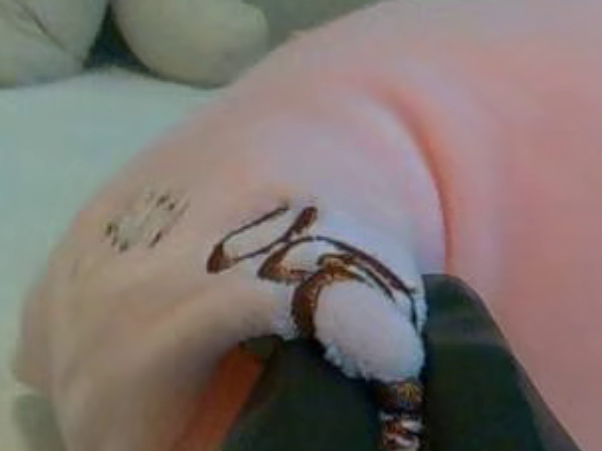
camera to point (461, 386) distance pls
(Unit: cm) Roughly is fine. 7 cm
camera to point (297, 243) distance pls
(Unit: cm) Roughly is fine. 8 cm
camera to point (118, 84) distance pls
(Unit: cm) Roughly is fine. 98 cm
camera to point (541, 438) distance pls
(Unit: cm) Roughly is fine. 6 cm
camera to point (336, 245) distance pls
(Unit: cm) Roughly is fine. 8 cm
